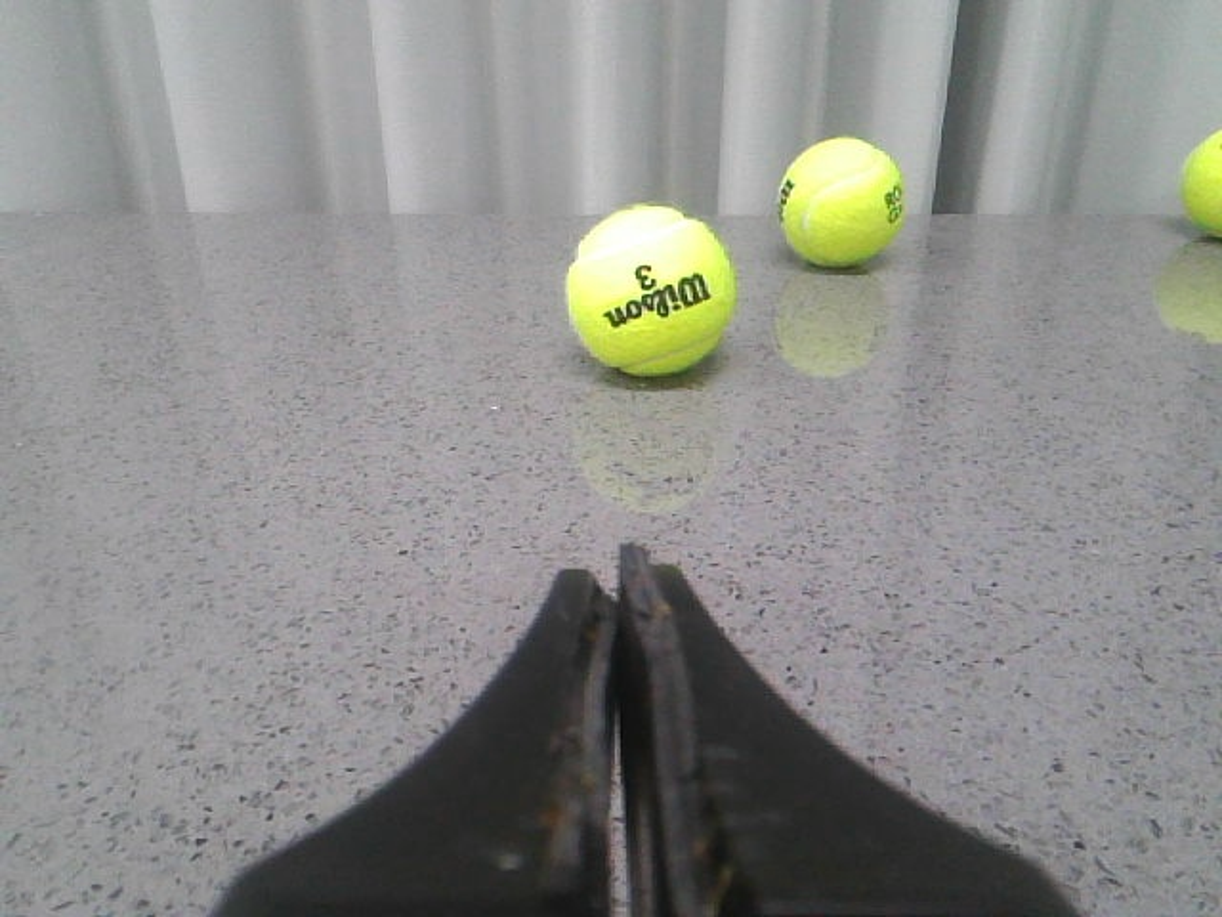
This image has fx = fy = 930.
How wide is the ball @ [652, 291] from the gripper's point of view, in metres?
0.065 metres
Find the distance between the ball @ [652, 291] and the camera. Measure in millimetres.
349 millimetres
